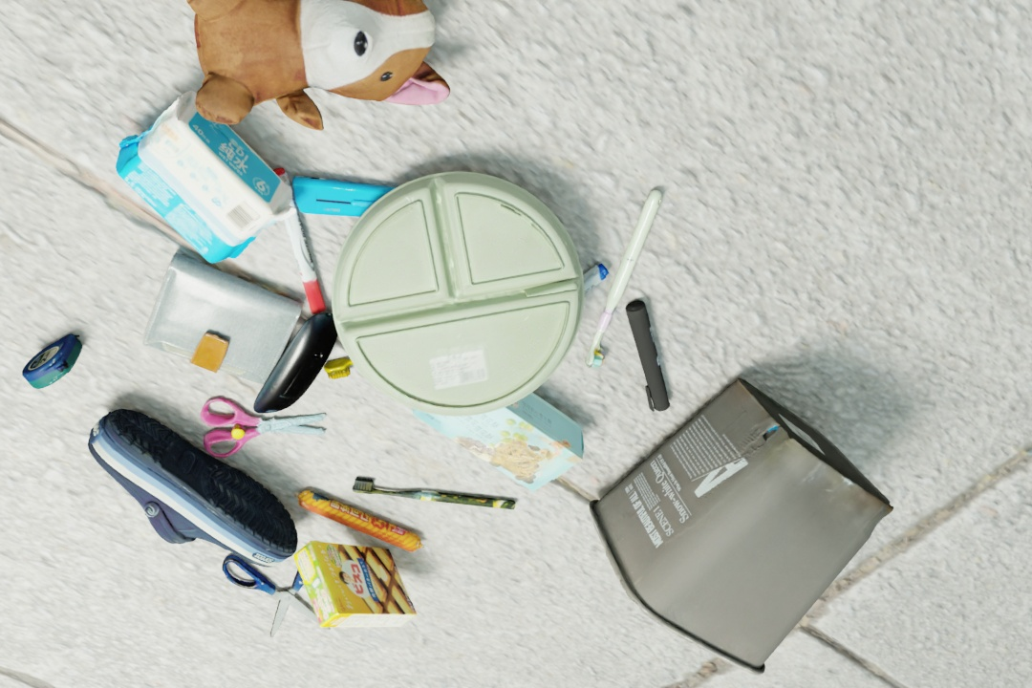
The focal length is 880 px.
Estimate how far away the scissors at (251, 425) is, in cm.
92.2
